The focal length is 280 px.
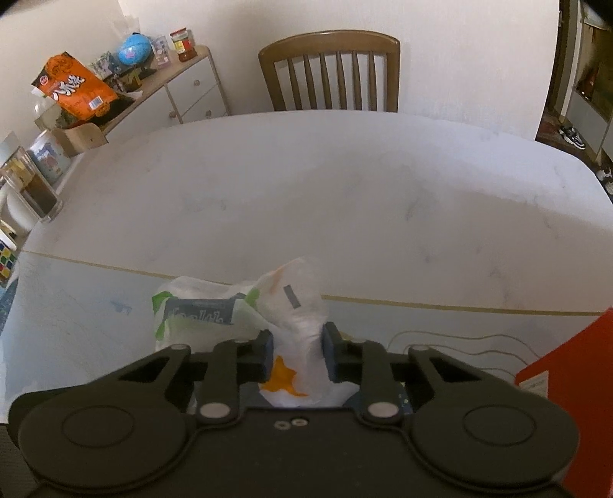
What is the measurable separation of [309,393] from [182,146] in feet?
1.374

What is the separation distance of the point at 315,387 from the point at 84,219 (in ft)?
1.417

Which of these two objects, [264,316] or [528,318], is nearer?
[264,316]

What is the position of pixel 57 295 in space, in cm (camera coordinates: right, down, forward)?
(-31.8, 4.3, 27.2)

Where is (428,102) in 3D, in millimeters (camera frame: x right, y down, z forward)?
(469, -584, 850)

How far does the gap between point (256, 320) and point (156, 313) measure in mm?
61

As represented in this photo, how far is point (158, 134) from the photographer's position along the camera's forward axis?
45.8cm

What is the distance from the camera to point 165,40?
2.533ft

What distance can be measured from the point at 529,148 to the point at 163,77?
98.1 centimetres

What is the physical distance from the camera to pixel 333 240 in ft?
0.818

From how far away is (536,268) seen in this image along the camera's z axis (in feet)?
0.641

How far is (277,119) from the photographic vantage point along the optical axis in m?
0.392

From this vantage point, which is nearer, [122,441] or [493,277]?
[122,441]

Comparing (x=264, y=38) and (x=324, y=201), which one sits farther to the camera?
(x=264, y=38)

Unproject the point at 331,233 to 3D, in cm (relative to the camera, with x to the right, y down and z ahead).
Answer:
(2.8, -2.6, 25.3)

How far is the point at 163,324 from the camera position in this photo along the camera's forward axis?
137mm

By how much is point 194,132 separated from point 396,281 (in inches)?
15.75

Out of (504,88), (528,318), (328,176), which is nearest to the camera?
(528,318)

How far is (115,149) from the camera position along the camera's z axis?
0.477 meters

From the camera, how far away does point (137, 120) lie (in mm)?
617

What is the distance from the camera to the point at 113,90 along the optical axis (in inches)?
19.48

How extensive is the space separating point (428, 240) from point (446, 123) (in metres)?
0.225

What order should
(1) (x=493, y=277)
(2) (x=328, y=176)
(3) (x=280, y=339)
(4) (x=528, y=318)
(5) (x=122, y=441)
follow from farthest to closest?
(2) (x=328, y=176)
(1) (x=493, y=277)
(4) (x=528, y=318)
(3) (x=280, y=339)
(5) (x=122, y=441)
